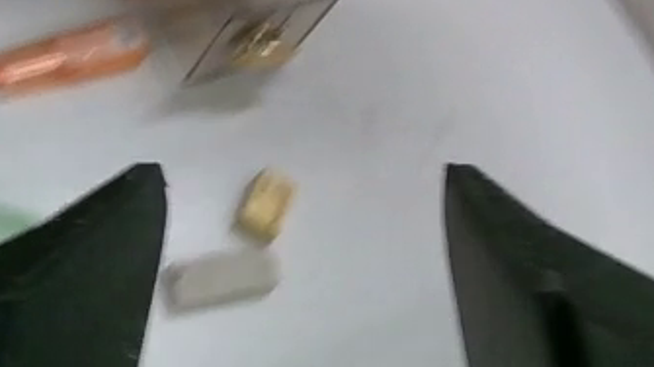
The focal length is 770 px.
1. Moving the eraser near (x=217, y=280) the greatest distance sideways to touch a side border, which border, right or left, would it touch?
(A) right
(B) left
A
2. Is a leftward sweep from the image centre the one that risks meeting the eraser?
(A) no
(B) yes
B
